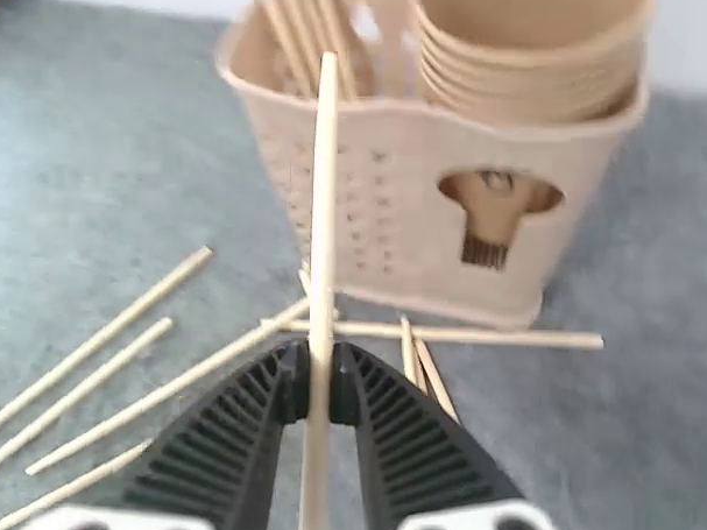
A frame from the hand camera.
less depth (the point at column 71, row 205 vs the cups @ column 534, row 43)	cups @ column 534, row 43
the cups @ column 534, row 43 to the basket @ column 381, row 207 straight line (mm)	88
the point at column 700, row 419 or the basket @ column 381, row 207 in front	basket @ column 381, row 207
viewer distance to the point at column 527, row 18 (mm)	199
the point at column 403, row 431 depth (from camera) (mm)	97
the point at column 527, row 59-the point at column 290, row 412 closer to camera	point at column 290, row 412
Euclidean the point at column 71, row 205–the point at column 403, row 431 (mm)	359
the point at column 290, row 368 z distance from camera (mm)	117
